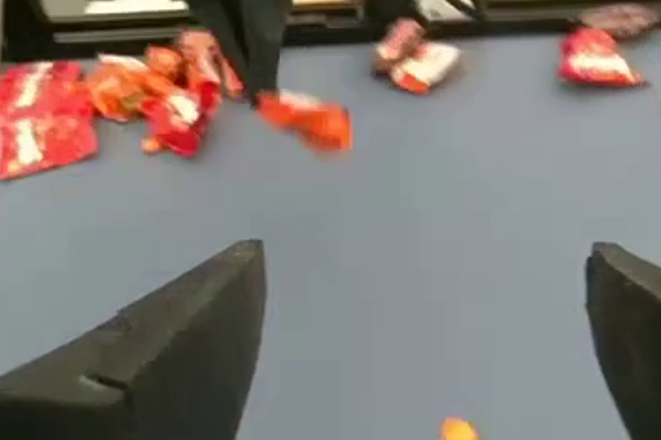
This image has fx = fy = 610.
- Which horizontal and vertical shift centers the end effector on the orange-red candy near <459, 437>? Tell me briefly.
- You'd go 2.6 centimeters to the right and 14.7 centimeters down.
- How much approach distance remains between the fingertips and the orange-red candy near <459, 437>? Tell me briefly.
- Estimated 10.6 centimeters.
